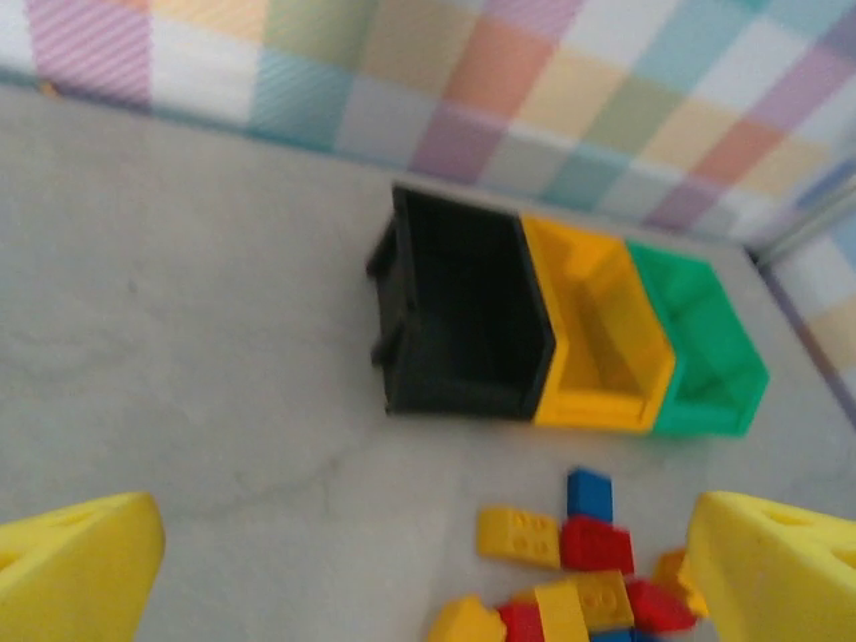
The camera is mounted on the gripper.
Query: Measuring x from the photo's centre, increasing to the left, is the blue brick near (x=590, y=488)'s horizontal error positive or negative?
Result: Negative.
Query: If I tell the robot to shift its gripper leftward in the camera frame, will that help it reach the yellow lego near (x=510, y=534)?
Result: No.
